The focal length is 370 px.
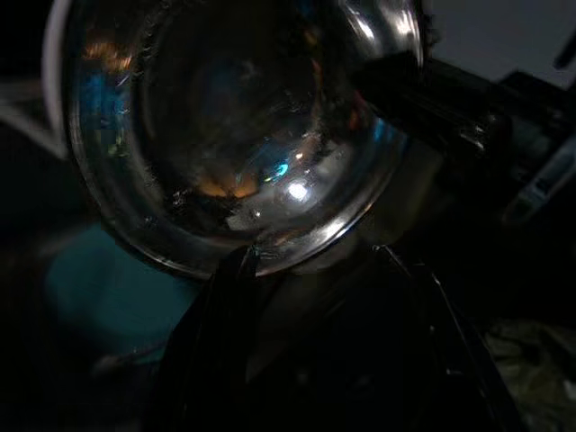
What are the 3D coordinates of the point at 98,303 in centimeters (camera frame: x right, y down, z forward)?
(-21.9, 10.7, 41.8)

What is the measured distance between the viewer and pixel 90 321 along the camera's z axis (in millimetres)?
404

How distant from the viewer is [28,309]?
39.2cm

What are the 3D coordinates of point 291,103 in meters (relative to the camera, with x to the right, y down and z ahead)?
(0.002, -0.061, 0.206)

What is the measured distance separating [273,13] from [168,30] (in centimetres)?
5.0

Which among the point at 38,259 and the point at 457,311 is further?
the point at 38,259

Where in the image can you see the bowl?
[234,135]

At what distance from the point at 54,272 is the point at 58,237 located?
4.5cm

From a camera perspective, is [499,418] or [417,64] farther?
[417,64]

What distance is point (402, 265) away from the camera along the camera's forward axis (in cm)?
10.2

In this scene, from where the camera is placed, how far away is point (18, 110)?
357mm

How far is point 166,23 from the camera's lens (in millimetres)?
152

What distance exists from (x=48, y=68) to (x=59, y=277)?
0.246 metres

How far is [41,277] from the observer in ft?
1.362

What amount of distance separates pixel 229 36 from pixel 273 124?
0.171ft

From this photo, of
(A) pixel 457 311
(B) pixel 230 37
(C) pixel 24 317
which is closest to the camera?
(A) pixel 457 311

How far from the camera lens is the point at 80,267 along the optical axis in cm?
43.8

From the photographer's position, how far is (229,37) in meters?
0.174
